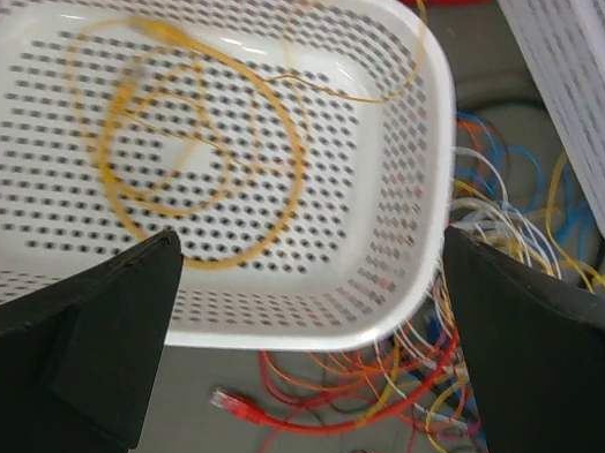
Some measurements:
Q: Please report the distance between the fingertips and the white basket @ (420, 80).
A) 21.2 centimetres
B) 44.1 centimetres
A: A
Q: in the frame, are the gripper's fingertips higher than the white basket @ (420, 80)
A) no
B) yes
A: A
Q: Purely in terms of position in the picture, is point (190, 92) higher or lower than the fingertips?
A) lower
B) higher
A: B
